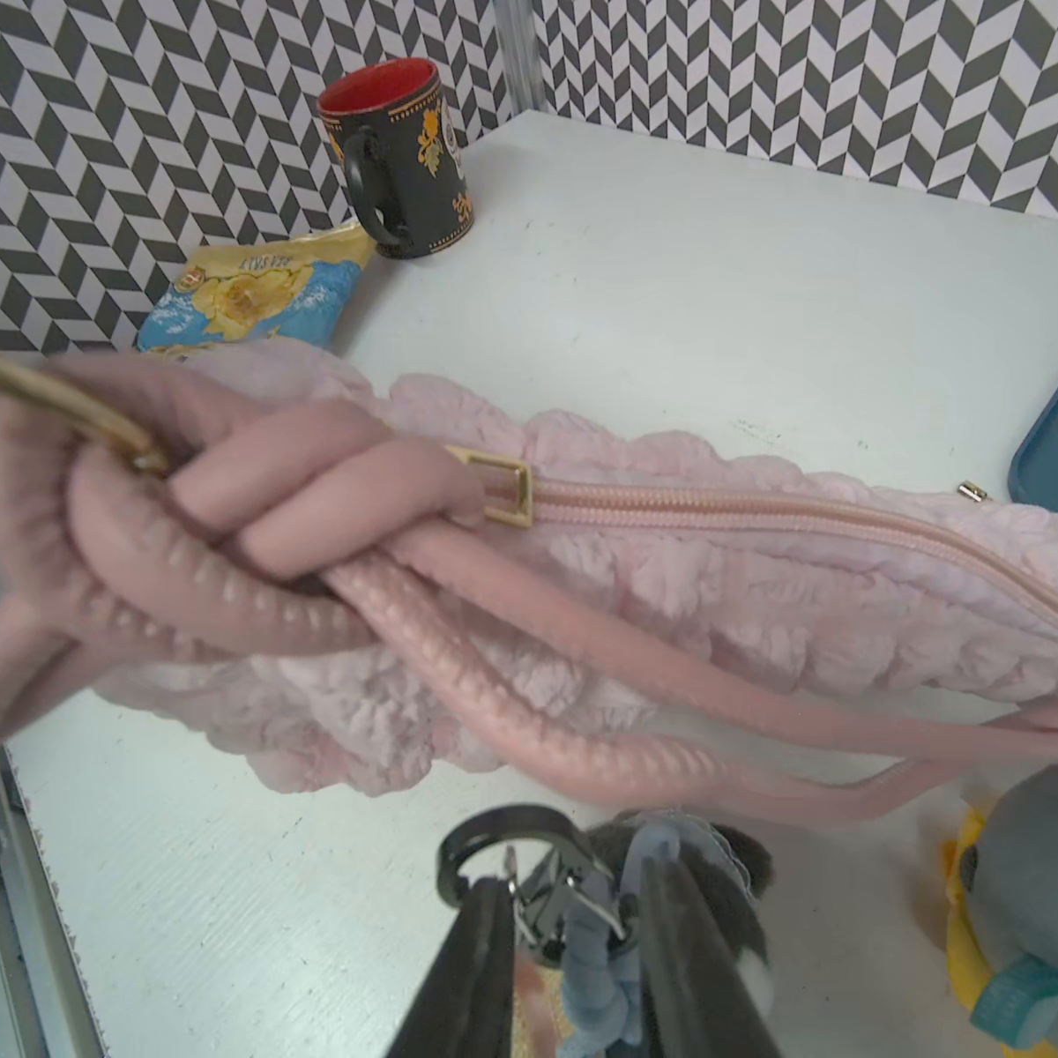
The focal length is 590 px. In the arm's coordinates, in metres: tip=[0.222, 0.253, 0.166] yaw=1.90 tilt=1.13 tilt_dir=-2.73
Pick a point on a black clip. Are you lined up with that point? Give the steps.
Black clip: pixel (548, 890)
Going straight down, the gripper lands at: (600, 973)
Gap right in the image ≈ 0.000 m
Gap up in the image ≈ -0.001 m
Image right, in the arm's axes = (cos(yaw), sin(yaw)) = (cos(1.90), sin(1.90)) = (-0.323, 0.946)
Image up, in the arm's axes = (-sin(yaw), cos(yaw)) = (-0.946, -0.323)
Move = gap right * image right + gap up * image up = 0.000 * (-0.323, 0.946) + (-0.001) * (-0.946, -0.323) = (0.001, 0.000) m
New position = tip + move = (0.222, 0.253) + (0.001, 0.000) = (0.223, 0.253) m
Distance to move = sqrt(0.001^2 + 0.000^2) = 0.001 m
Lined up (within 0.02 m)? 0.001 < 0.02, so yes
